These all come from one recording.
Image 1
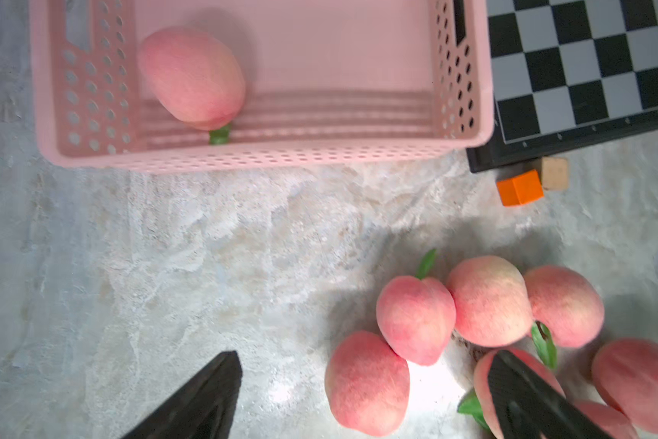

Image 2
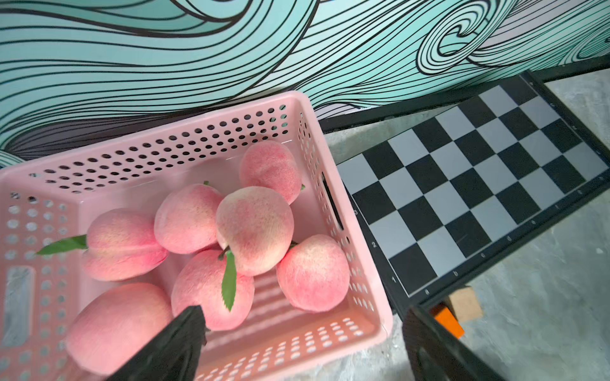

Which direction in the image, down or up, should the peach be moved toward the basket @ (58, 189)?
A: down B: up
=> B
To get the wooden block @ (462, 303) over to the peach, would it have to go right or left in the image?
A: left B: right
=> A
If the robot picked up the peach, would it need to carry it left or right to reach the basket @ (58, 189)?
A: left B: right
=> A
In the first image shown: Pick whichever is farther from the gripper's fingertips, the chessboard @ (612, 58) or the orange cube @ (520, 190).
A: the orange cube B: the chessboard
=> B
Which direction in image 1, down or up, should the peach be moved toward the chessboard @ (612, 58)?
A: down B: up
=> B
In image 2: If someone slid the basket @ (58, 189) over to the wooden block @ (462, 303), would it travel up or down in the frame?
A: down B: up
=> A
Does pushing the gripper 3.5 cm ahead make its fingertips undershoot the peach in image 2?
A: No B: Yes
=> B
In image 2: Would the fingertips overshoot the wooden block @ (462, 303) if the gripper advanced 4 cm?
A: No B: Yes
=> A
